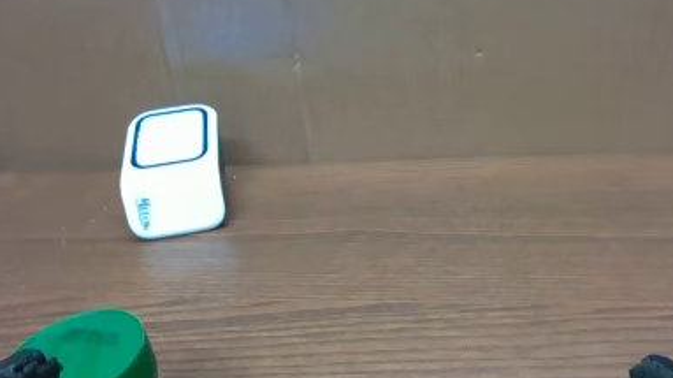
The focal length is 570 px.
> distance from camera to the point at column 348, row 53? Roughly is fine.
599 mm
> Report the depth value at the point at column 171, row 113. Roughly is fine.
585 mm
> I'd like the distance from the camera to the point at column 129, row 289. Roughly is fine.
469 mm
